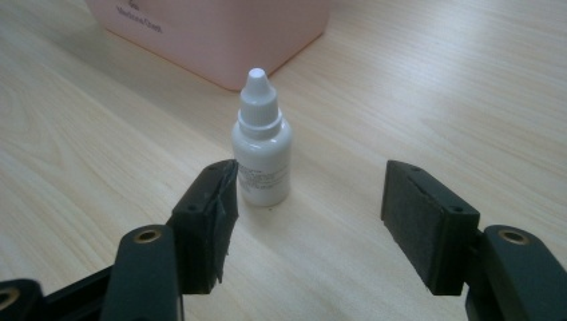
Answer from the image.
How much distance separates the camera from point 15,131? Give it in m.
0.21
What depth would a depth sensor at the camera report for point 364,34? Give it in m.
0.30
Determine whether point 334,274 is positioned farther from the camera than point 118,147.
no
distance camera point 562,173
Give it in m.
0.19
Give me the depth of point 210,141. Give it in m.
0.21
Camera-to-point 330,177 range? Give it in m.
0.19
